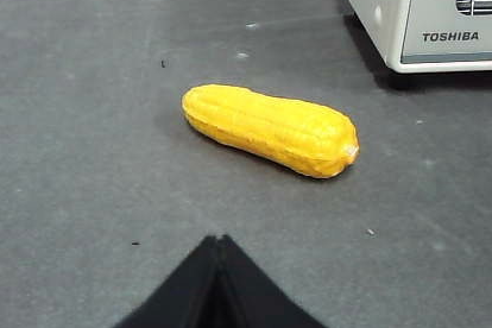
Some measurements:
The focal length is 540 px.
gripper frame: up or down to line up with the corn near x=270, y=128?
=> You'd move down.
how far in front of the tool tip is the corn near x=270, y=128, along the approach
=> About 22.0 cm along the axis.
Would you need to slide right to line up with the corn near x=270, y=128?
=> Yes
